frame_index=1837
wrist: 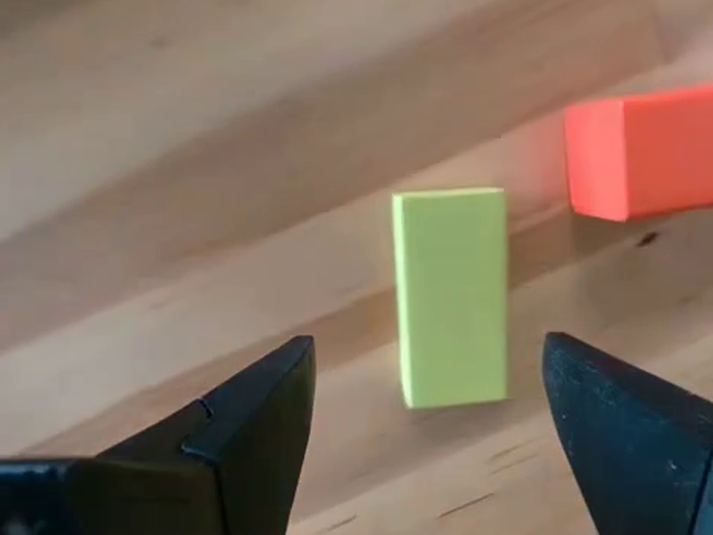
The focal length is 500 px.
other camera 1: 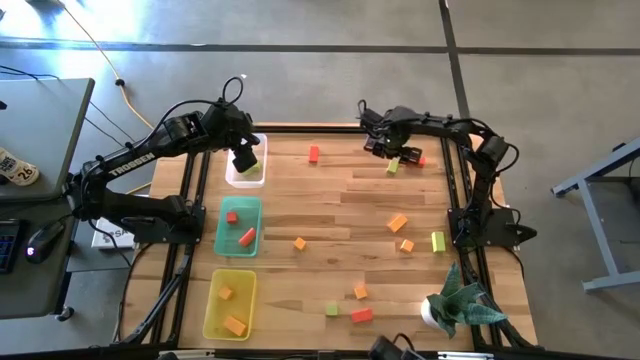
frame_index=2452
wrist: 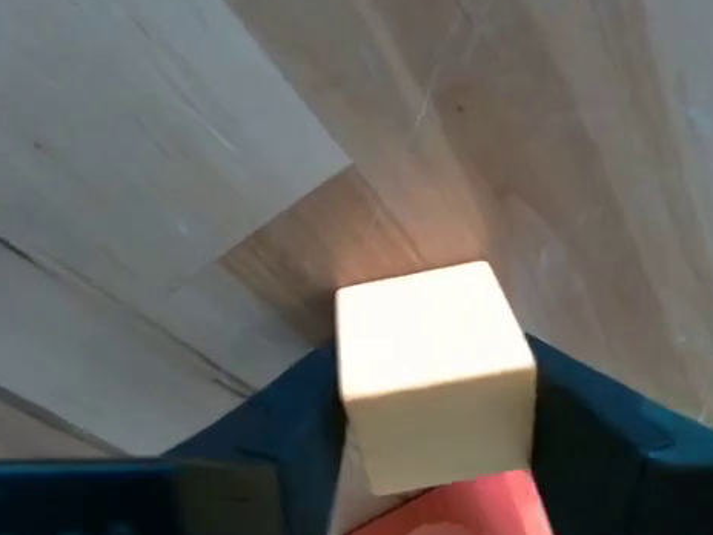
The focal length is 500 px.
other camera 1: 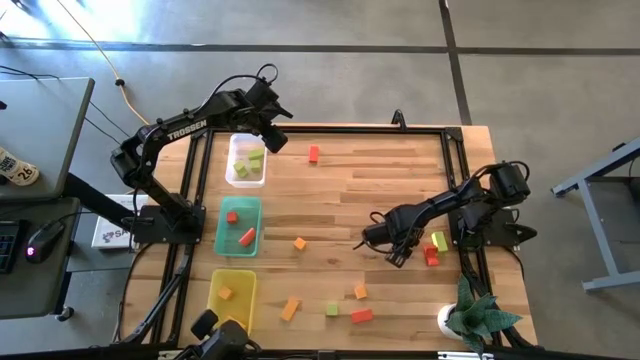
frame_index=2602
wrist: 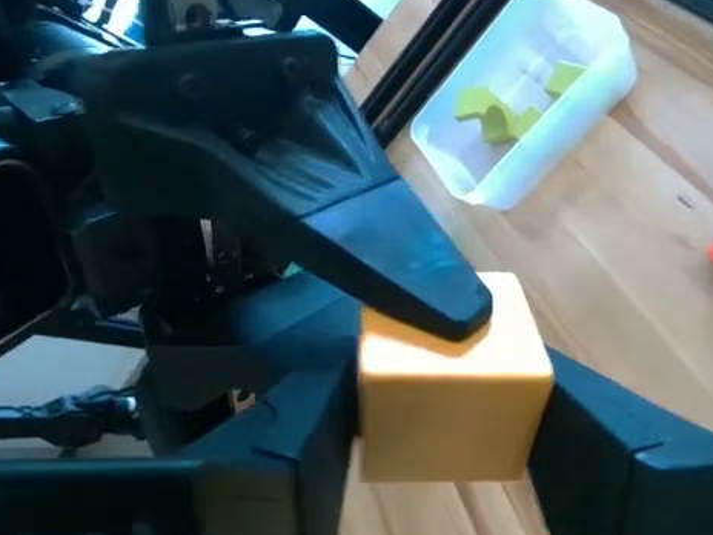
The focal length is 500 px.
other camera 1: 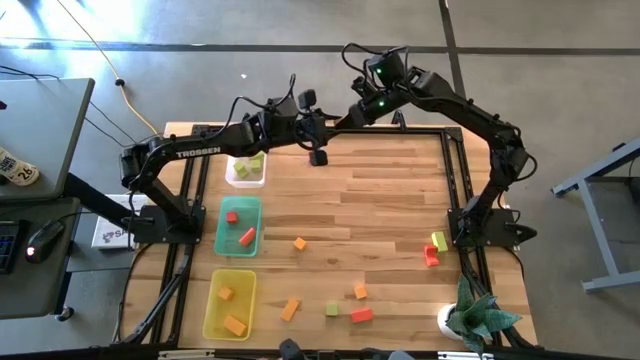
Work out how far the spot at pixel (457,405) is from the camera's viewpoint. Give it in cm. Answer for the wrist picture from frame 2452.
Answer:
That's 8.1cm.
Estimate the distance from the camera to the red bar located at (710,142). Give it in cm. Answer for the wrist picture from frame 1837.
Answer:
11.7cm, roughly.
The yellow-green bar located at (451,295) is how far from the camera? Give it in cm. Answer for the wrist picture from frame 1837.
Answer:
That's 13.6cm.
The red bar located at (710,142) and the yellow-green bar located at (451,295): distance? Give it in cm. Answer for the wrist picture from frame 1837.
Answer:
Around 7.5cm.
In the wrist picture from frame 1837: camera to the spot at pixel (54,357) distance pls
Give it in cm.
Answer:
About 14.9cm from the camera.
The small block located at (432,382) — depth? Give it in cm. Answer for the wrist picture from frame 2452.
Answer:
About 7.9cm.
